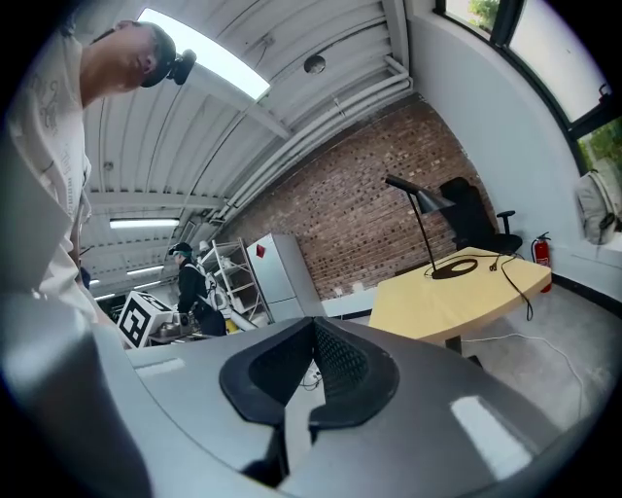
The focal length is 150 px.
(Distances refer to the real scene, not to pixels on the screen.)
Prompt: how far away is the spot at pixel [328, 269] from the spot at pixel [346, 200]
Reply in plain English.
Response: roughly 1.01 metres

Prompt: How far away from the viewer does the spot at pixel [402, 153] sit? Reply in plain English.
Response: About 1.50 metres.

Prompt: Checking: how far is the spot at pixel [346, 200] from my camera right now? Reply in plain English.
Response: Depth: 1.92 metres.

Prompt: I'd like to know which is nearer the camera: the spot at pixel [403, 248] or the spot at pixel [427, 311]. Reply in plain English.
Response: The spot at pixel [427, 311] is in front.

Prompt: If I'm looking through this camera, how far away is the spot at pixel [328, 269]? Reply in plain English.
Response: It's roughly 2.14 metres from the lens.

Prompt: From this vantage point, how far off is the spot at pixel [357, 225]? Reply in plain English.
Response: The camera is 1.89 metres from the spot at pixel [357, 225].

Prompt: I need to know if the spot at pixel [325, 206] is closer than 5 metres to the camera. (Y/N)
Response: Y

